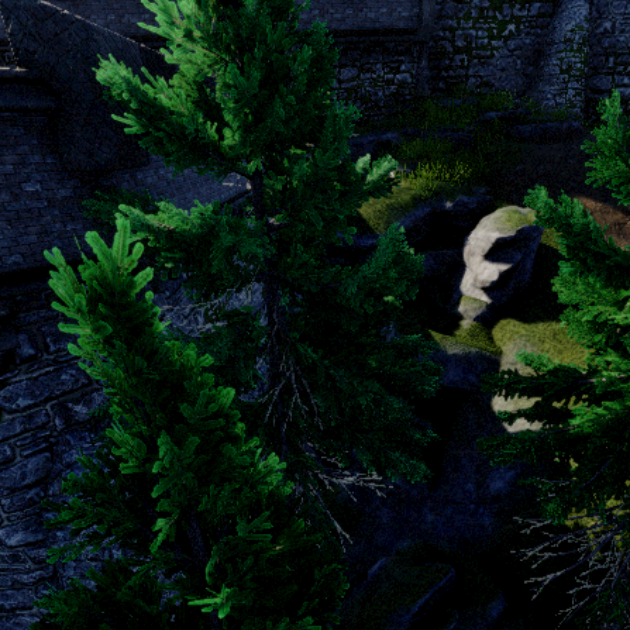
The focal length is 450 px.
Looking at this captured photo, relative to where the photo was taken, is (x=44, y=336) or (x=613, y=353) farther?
(x=44, y=336)

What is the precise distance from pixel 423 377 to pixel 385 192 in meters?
3.00

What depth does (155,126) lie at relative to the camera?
5696mm

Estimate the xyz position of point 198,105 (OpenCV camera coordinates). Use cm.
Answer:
(-167, -303, 726)

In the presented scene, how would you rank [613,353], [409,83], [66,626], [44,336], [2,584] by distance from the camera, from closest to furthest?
1. [66,626]
2. [613,353]
3. [44,336]
4. [2,584]
5. [409,83]

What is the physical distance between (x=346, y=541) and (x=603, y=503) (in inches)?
305

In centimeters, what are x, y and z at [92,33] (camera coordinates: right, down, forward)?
(-294, -372, 688)

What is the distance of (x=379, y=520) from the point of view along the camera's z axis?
11.3m

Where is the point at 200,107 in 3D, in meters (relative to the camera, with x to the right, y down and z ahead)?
(-1.64, -3.00, 7.28)

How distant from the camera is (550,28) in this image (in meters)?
23.6

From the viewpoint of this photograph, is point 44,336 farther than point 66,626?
Yes

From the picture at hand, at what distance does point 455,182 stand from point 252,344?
1265 centimetres

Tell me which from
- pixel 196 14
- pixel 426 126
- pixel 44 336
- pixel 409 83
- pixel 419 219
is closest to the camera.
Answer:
pixel 196 14

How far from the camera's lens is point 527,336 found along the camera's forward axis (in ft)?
39.6

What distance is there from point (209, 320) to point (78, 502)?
10940 millimetres

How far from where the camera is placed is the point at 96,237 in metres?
2.96

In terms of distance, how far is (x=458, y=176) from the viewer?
58.2ft

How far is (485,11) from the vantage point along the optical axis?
942 inches

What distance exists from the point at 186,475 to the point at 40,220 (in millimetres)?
5985

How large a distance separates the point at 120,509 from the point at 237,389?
3.28m

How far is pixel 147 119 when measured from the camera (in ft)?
19.7

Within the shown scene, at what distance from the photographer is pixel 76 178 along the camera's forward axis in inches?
302

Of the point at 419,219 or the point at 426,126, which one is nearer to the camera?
the point at 419,219
